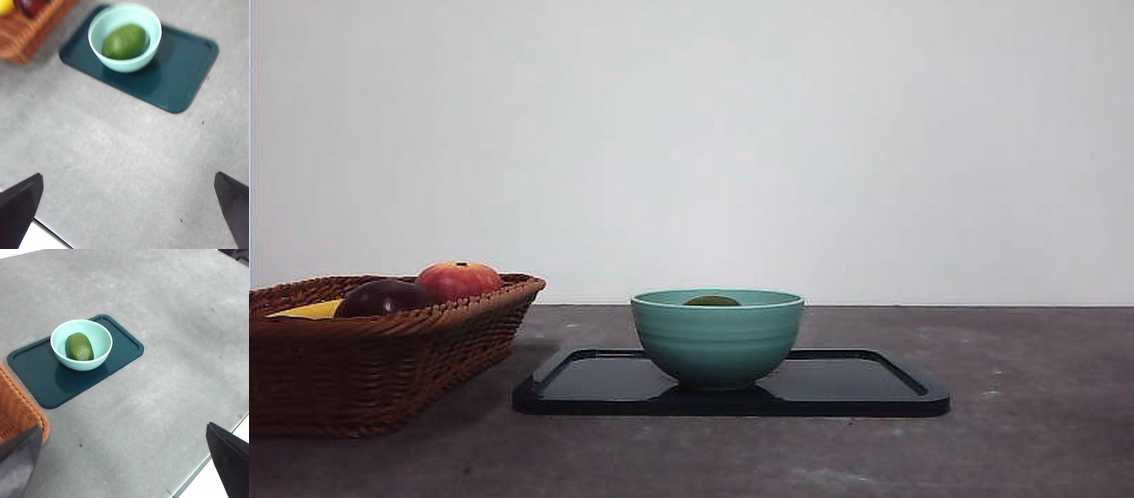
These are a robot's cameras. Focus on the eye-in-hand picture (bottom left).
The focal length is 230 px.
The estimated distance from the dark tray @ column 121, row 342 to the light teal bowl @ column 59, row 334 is 14.6 centimetres.
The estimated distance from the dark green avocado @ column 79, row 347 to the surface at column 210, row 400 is 29.1 centimetres.
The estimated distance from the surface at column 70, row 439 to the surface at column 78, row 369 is 14.1 centimetres.
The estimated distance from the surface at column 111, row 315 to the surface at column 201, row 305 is 28.0 centimetres.
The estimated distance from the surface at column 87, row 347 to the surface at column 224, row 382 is 31.0 centimetres.
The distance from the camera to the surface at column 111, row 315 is 62.4 centimetres.
